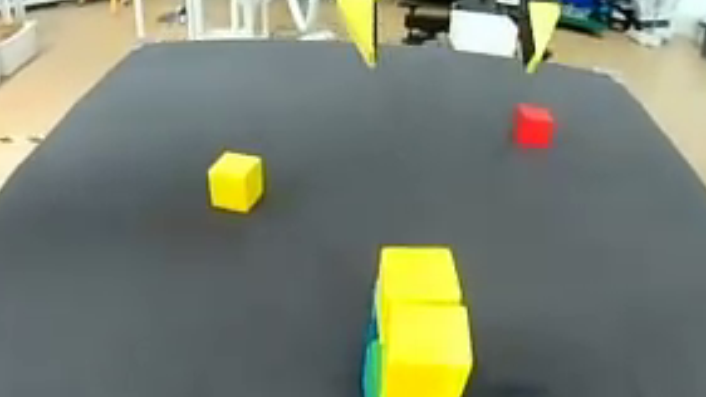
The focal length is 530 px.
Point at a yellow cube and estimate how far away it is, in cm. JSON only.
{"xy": [425, 373], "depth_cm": 18.8}
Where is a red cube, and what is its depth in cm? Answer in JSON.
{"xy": [533, 121], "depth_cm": 47.2}
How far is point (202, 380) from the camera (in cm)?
27.4
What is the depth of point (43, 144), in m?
0.45
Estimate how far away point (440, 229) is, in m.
0.38
